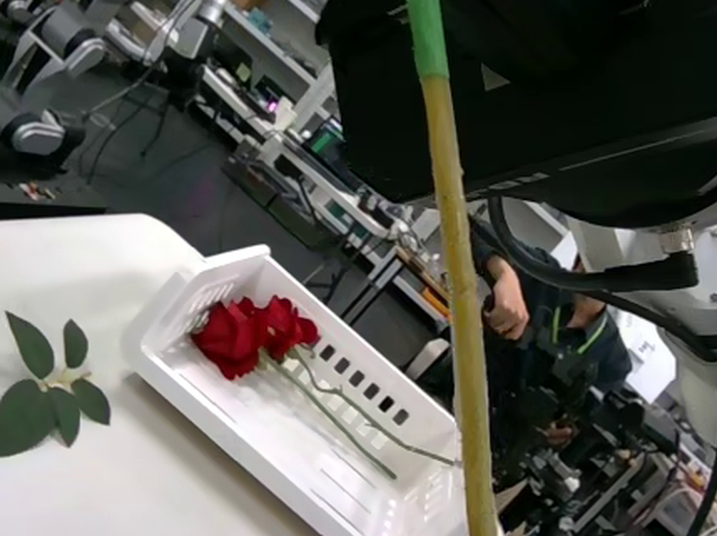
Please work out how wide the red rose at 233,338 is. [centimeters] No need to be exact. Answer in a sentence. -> From the image, the width of the red rose at 233,338 is estimated at 7 centimeters.
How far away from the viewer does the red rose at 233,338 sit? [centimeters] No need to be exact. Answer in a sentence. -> From the viewpoint of this photo, the red rose at 233,338 is 73 centimeters away.
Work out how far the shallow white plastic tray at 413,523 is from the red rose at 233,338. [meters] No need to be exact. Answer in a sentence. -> Taking depth into account, the shallow white plastic tray at 413,523 and the red rose at 233,338 are 0.28 meters apart.
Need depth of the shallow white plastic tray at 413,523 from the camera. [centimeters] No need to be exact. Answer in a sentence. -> The estimated depth of the shallow white plastic tray at 413,523 from the camera is 71 centimeters.
